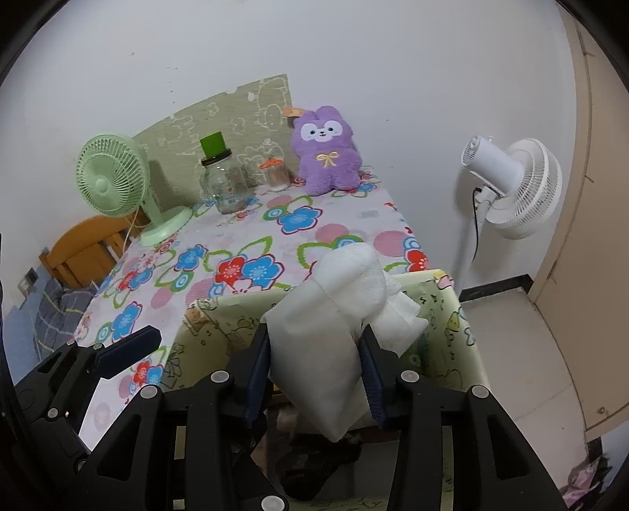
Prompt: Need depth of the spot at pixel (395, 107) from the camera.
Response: about 19.1 in

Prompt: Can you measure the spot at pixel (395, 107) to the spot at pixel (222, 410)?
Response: about 26.1 in

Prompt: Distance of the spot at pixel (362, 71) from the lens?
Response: about 16.8 in

